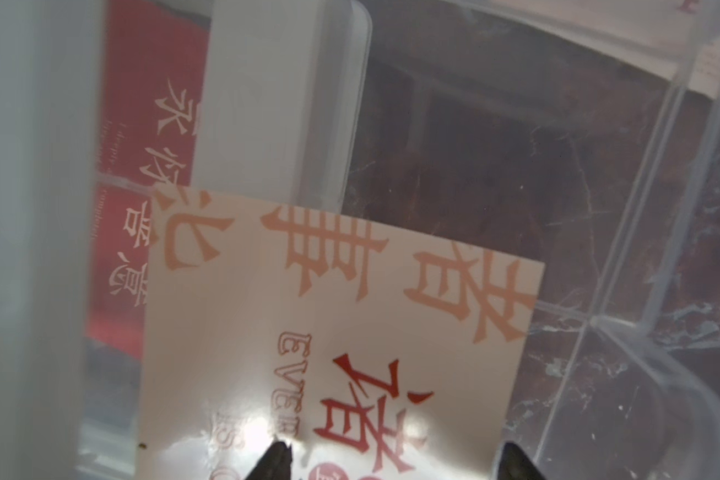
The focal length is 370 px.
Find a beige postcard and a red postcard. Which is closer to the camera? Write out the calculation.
Beige postcard: at (332, 314), depth ≈ 9.6 cm
Red postcard: at (149, 154), depth ≈ 17.1 cm
Compare the depths: 9.6 < 17.1
Closer: beige postcard
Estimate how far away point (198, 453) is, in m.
0.105
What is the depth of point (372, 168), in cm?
16.7
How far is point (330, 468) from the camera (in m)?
0.104
